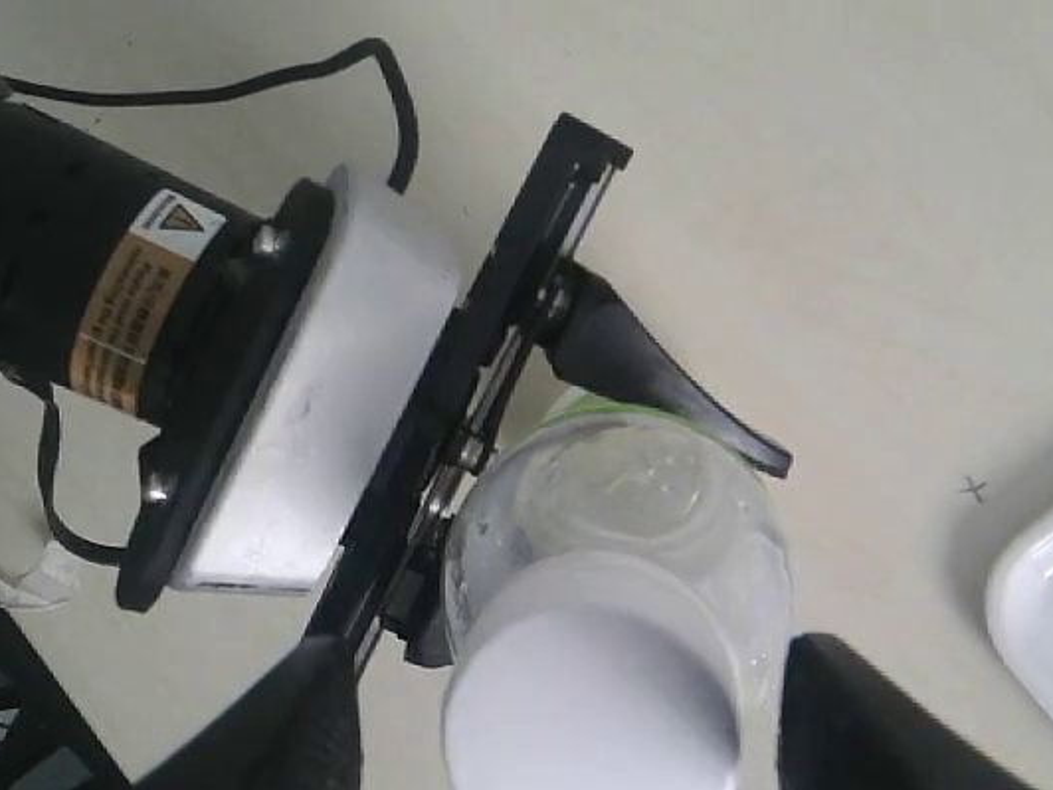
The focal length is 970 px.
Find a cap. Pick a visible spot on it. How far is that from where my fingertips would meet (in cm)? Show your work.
Where the fingertips would meet: pixel (574, 711), depth ≈ 12.0 cm
Cap: pixel (588, 745), depth ≈ 12.5 cm
Ahead = object depth - fingertip depth = 12.5 - 12.0 = 0.5 cm
Right of the fingertips ≈ 0.2 cm
Down from the fingertips ≈ 0.6 cm
Total distance = sqrt(ahead^2 + right^2 + down^2) = sqrt(0.5^2 + 0.2^2 + 0.6^2) = 0.8 cm
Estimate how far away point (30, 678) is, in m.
0.423
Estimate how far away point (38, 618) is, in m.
0.406
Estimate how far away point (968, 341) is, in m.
0.337
